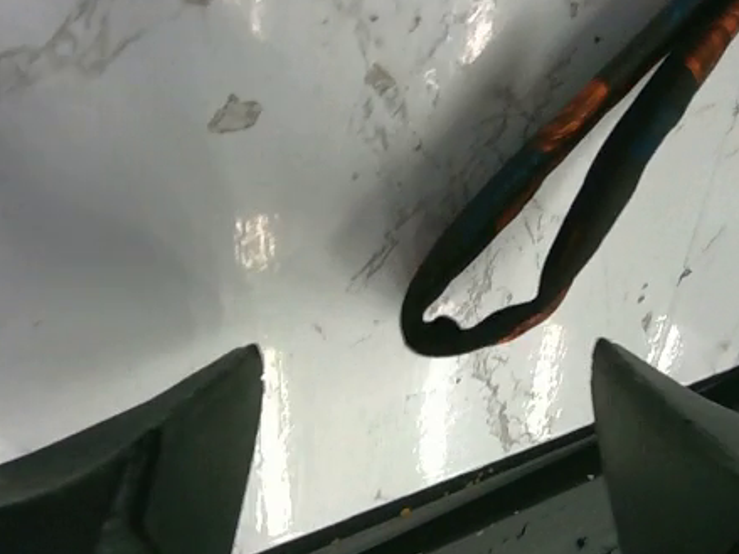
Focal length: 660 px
What distance separates the point at [398, 320] from the camera?
A. 13.2 inches B. 2.3 inches C. 4.2 inches D. 7.4 inches
-> D
What distance separates the point at [337, 423] from the camera?
A. 7.8 inches B. 4.7 inches
-> A
What distance separates the point at [613, 305] from the camera?
A. 9.2 inches B. 18.0 inches
-> A
What distance separates the point at [223, 298] from the camera?
A. 4.0 inches B. 6.3 inches
-> B
